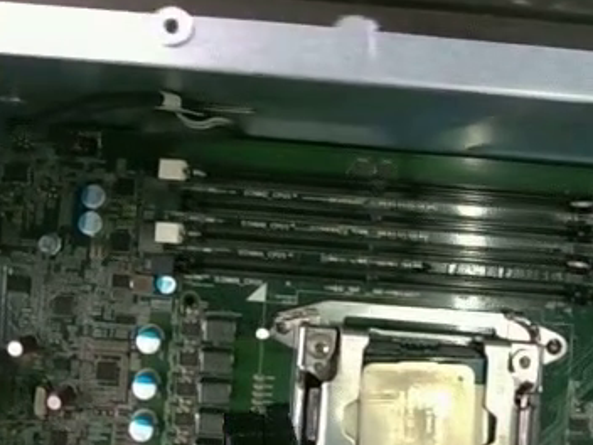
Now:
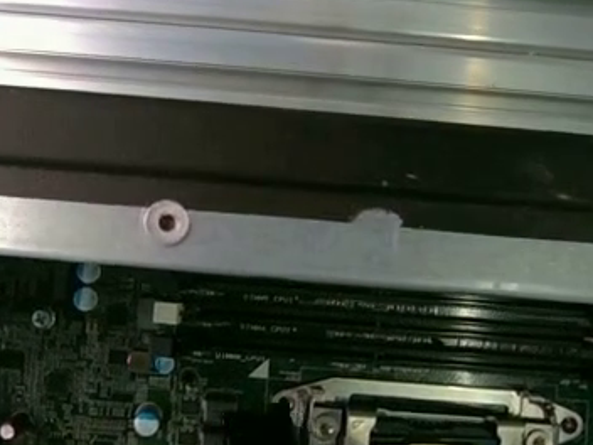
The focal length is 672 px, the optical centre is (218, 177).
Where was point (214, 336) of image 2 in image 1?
[214, 259]
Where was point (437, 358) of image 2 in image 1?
[426, 281]
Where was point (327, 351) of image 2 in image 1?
[322, 274]
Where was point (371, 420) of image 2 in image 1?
[364, 339]
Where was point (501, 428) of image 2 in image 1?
[488, 348]
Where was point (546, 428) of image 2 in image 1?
[532, 348]
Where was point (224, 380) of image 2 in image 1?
[224, 303]
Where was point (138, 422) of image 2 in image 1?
[141, 340]
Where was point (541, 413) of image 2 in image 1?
[527, 335]
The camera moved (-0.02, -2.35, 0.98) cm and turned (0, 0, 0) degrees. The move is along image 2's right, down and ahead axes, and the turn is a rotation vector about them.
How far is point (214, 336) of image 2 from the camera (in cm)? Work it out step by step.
In image 1: (214, 259)
Lens distortion: small
Without the rotation = (214, 259) rotated by (0, 0, 0) degrees = (214, 259)
Disparity in y = 259 - 336 = -77 px
Pixels from centre = 259 - 177 = 82 px
Depth = (focal length * move down - pixels from centre * move ahead) / disparity = (672 * (-2.35) - 82 * 0.98) / (-77) = (-1579.2 - 80.36) / (-77) = -1659.56 / (-77) = 21.6 cm
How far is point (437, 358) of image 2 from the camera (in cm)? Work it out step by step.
In image 1: (426, 281)
Lens distortion: small
Without the rotation = (426, 281) rotated by (0, 0, 0) degrees = (426, 281)
Disparity in y = 281 - 358 = -77 px
Pixels from centre = 281 - 177 = 104 px
Depth = (focal length * move down - pixels from centre * move ahead) / disparity = (672 * (-2.35) - 104 * 0.98) / (-77) = (-1579.2 - 101.92) / (-77) = -1681.12 / (-77) = 21.8 cm
